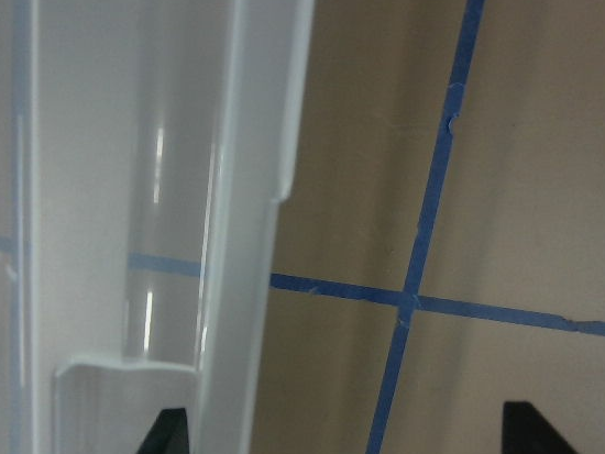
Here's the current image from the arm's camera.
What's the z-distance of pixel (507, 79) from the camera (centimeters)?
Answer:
29.7
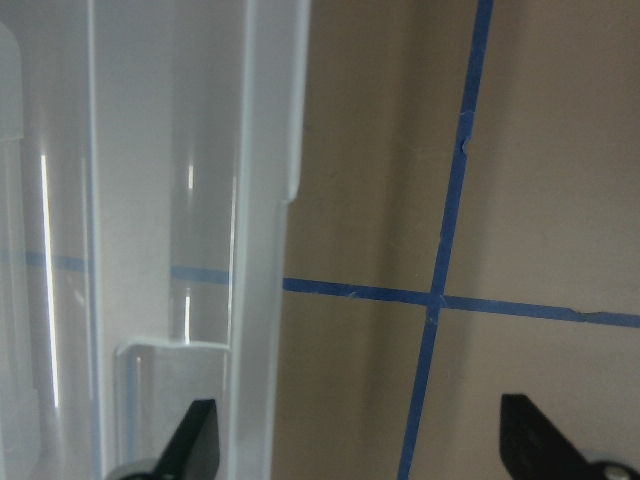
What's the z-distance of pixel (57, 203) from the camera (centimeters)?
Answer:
32.7
